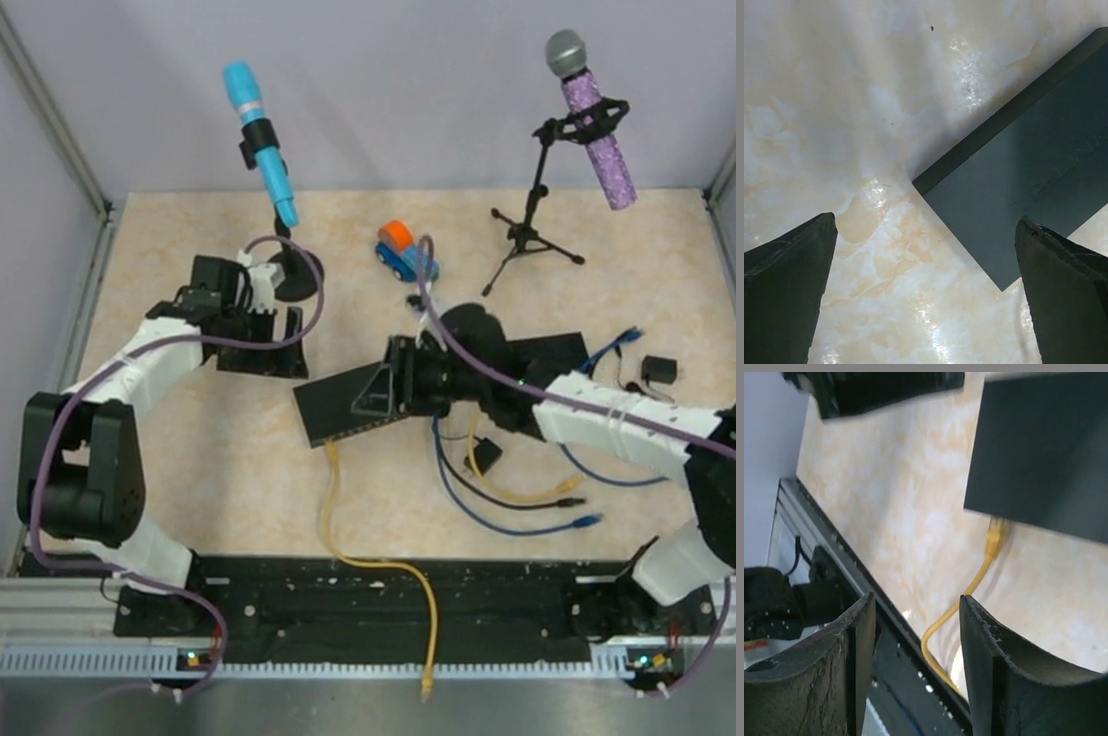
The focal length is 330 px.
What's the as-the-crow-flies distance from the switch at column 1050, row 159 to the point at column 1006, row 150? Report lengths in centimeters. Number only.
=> 3.3
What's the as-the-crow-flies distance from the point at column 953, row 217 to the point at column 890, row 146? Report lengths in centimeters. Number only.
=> 5.8
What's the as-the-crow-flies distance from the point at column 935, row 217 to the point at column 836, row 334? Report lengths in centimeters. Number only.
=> 11.0
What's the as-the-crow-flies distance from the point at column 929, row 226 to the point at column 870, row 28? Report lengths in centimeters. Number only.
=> 12.7
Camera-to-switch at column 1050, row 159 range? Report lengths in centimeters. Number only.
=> 20.5
